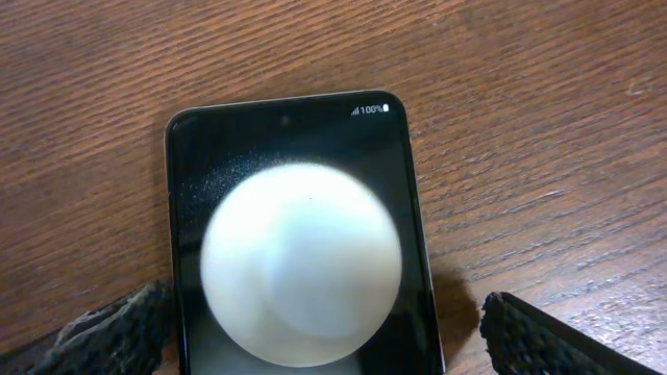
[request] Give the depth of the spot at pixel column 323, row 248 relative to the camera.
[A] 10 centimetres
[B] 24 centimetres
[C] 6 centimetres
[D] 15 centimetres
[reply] A
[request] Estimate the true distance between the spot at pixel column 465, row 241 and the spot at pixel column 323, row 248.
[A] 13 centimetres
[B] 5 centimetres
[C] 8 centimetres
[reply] B
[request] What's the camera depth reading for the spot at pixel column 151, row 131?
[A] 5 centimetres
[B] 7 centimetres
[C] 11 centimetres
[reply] C
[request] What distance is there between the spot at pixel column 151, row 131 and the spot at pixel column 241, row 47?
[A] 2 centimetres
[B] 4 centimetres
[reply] B
